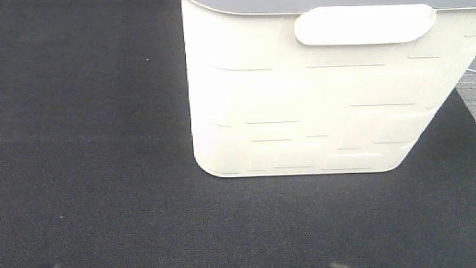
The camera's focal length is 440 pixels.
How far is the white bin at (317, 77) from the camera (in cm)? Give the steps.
True span: about 19.6 cm
Opposite edges: (188, 79), (458, 79)
Apparent span = 458 - 188 = 270 px
Depth = focal length * true span / apparent span = 440 * 19.6 / 270 = 31.9 cm
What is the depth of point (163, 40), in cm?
55.8
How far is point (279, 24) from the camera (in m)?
0.276
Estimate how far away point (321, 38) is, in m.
0.280
